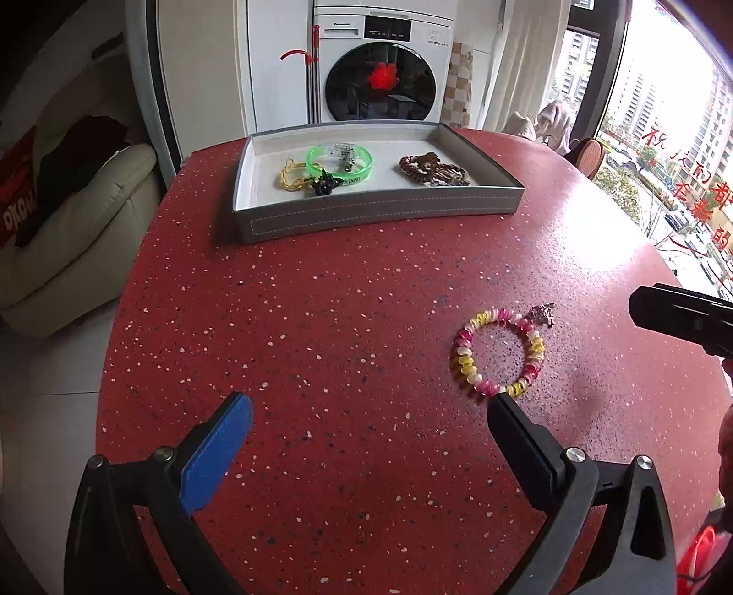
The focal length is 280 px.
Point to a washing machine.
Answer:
(380, 69)

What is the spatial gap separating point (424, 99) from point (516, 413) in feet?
4.557

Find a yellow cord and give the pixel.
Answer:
[291, 176]

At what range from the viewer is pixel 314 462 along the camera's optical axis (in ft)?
0.438

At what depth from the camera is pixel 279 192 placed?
269 millimetres

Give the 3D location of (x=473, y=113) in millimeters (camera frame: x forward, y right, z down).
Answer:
(1163, 560, -1074)

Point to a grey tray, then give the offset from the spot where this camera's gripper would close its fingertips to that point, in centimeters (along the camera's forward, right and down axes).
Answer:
(380,212), offset (10.4, 1.0, -12.3)

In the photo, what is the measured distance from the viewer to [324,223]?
0.747 ft

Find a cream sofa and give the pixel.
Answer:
[78, 220]

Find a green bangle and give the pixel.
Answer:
(340,160)

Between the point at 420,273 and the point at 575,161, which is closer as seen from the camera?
the point at 420,273

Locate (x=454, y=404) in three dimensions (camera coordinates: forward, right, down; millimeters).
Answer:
(155, 50, 54)

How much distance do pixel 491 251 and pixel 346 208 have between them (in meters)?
0.134

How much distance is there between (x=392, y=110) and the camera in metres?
1.038

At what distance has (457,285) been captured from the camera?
20.8cm

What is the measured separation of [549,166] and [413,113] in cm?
94.1

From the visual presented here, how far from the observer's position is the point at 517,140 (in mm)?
462

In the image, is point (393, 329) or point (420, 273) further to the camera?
point (420, 273)

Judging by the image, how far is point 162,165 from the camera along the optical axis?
72.9cm

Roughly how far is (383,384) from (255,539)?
0.119 metres

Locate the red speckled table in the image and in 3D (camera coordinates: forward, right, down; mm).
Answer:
(344,321), at (185, -17, 5)

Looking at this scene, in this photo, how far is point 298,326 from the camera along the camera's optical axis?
181mm

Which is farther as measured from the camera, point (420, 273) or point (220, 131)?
point (220, 131)
